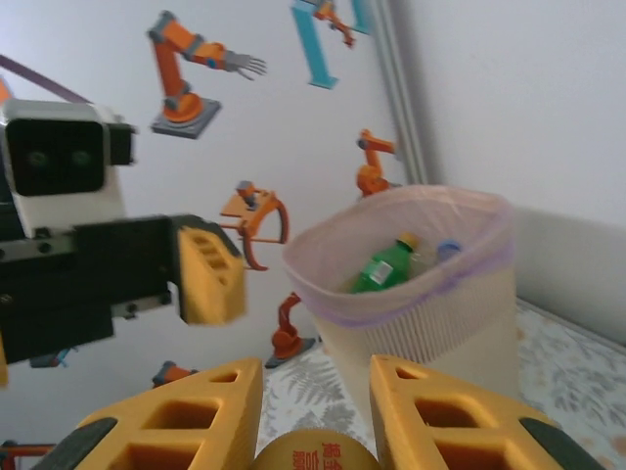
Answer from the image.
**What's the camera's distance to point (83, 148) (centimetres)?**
About 19.6 cm

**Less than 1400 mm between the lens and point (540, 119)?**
Yes

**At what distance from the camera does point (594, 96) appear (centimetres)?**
About 49.9 cm

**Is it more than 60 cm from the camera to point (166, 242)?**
No

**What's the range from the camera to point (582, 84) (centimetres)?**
About 50.7 cm

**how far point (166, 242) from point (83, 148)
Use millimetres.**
About 72 mm

